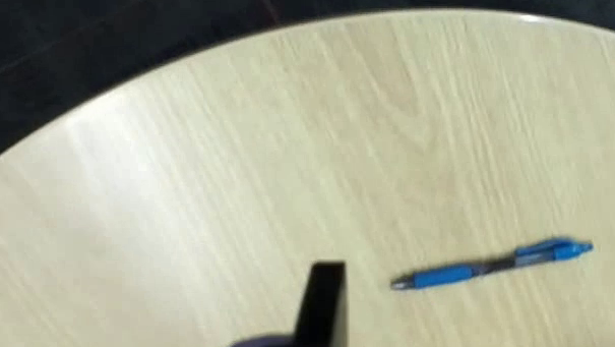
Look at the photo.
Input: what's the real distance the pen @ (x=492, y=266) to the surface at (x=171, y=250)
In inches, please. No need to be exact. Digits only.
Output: 8
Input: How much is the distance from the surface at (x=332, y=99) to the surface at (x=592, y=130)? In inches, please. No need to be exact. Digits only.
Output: 7
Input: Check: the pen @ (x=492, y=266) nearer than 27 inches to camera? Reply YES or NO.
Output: YES
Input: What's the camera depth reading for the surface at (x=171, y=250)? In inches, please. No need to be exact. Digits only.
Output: 19
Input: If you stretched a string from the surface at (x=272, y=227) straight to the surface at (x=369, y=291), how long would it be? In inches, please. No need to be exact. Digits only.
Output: 3
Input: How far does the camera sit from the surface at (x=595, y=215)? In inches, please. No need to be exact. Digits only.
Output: 20
